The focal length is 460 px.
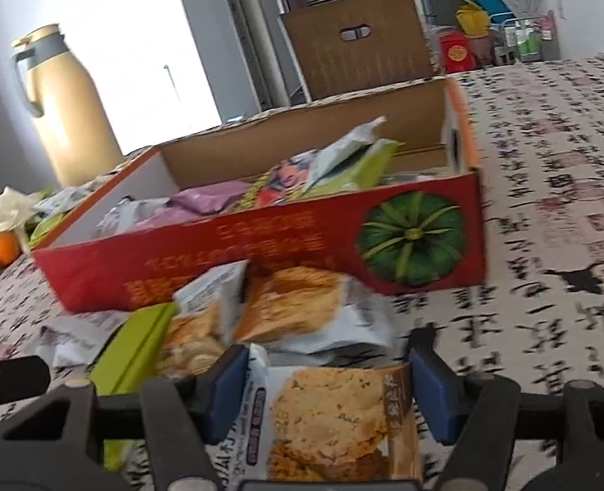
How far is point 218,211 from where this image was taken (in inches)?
15.52

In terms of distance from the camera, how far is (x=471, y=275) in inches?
9.59

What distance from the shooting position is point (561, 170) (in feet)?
1.083

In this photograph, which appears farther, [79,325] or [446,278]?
[79,325]

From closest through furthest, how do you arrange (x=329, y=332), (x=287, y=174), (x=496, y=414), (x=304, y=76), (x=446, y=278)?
(x=496, y=414) < (x=329, y=332) < (x=446, y=278) < (x=287, y=174) < (x=304, y=76)

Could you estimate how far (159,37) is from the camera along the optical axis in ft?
8.800

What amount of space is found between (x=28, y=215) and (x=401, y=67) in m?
1.042

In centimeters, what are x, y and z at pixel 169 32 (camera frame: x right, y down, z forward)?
(-86.0, -135.8, 265.5)

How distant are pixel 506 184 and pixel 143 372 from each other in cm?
29.3

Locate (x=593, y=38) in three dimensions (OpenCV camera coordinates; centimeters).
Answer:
(103.6, -75.4, 130.2)

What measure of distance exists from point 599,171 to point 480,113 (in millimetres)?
217

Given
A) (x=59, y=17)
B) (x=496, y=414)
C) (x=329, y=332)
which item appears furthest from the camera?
(x=59, y=17)

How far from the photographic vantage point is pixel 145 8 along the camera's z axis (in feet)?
8.487

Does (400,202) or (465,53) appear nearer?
(400,202)

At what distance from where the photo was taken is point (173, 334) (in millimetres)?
241

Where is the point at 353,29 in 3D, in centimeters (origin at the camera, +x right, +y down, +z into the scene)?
(13.9, -61.4, 120.9)

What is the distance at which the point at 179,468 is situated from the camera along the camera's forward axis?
2.44 inches

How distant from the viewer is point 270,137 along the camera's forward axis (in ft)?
1.526

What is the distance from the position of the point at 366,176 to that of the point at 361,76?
3.435 ft

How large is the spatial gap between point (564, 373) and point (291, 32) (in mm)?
1230

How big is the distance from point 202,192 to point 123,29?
2883 mm

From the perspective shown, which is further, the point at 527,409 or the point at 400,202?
the point at 400,202

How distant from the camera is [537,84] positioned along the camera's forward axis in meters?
0.551
